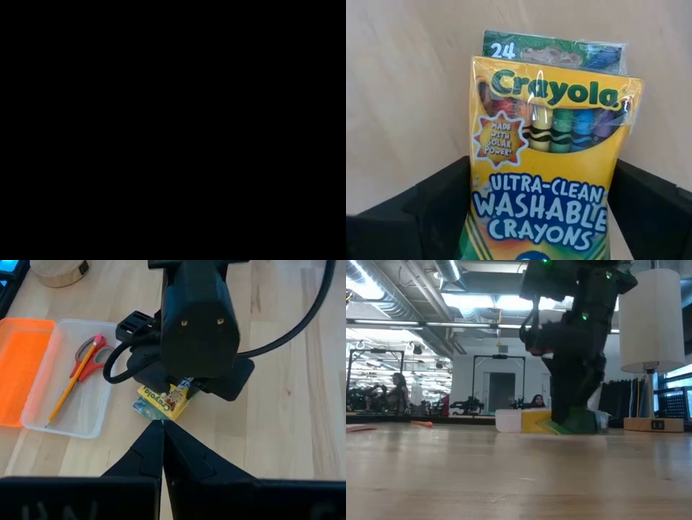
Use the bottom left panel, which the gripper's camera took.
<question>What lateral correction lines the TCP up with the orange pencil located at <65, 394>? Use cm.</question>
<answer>Left: 14.4 centimeters</answer>
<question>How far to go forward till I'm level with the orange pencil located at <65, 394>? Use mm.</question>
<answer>290 millimeters</answer>
